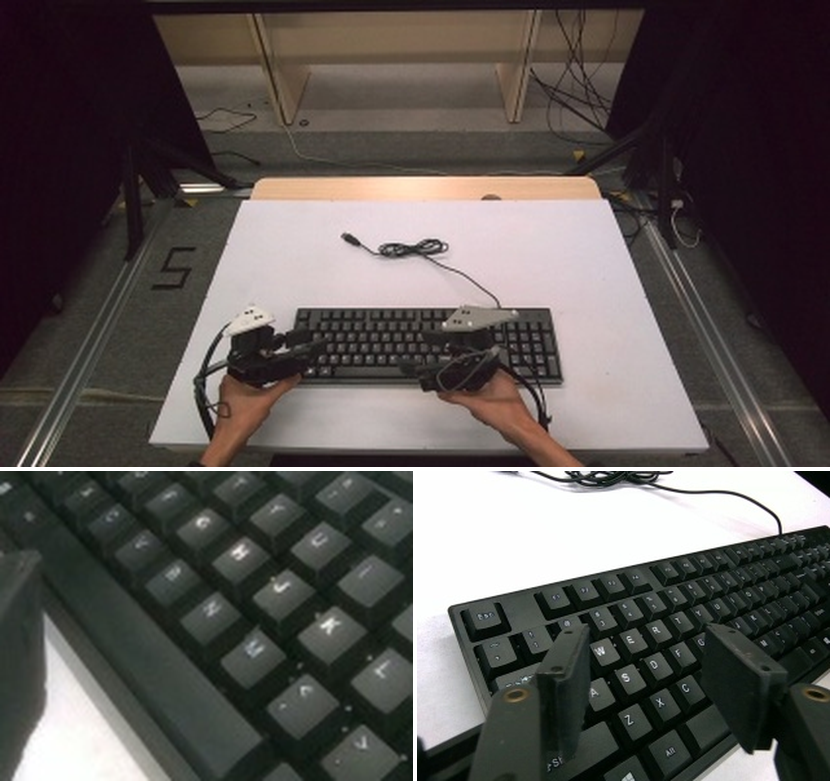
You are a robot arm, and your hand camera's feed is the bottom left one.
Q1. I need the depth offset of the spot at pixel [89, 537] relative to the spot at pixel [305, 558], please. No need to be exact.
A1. 0.03 m

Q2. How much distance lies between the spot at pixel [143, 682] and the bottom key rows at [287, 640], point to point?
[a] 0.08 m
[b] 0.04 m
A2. [b]

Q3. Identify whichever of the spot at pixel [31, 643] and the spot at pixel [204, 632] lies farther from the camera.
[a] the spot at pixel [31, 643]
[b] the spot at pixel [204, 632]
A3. [b]

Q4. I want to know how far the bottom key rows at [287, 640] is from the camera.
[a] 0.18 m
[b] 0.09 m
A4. [a]

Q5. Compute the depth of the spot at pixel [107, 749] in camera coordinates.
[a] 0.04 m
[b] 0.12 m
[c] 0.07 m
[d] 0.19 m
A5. [d]

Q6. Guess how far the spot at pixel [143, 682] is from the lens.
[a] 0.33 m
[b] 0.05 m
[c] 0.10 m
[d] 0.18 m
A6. [d]

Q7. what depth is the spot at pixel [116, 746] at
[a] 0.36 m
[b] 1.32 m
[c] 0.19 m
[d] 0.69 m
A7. [c]

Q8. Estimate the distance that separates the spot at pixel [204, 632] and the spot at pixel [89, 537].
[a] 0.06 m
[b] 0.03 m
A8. [a]

